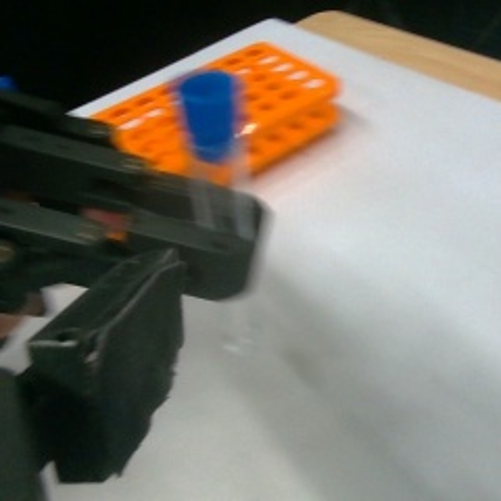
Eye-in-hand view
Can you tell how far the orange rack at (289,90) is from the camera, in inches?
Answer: The depth is 14.6 inches.
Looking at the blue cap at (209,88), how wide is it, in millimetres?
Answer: Around 12 millimetres across.
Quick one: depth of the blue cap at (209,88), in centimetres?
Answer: I'd say 10.7 centimetres.
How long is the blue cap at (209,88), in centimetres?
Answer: Estimated 2.2 centimetres.
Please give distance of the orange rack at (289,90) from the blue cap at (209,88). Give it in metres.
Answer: That's roughly 0.279 metres.
